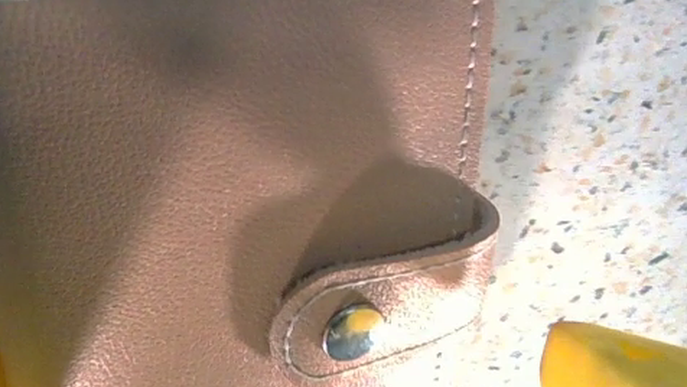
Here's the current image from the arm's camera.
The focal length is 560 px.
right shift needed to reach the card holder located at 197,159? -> no
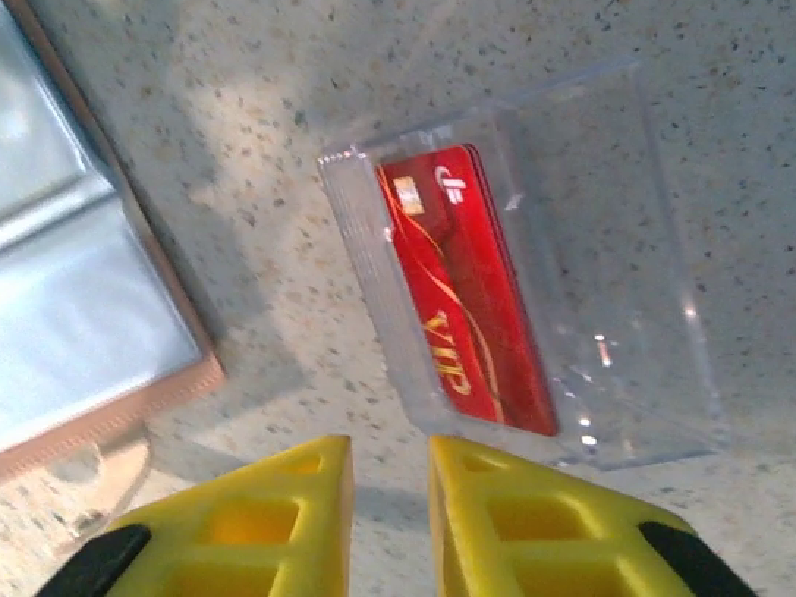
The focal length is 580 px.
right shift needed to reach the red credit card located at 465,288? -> yes
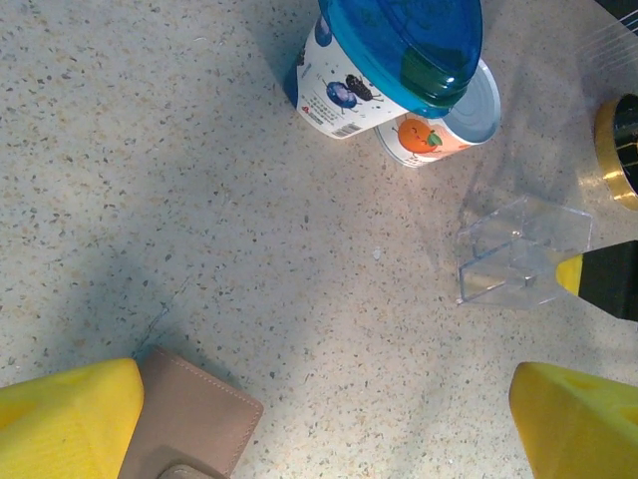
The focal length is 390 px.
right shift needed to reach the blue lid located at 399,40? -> yes
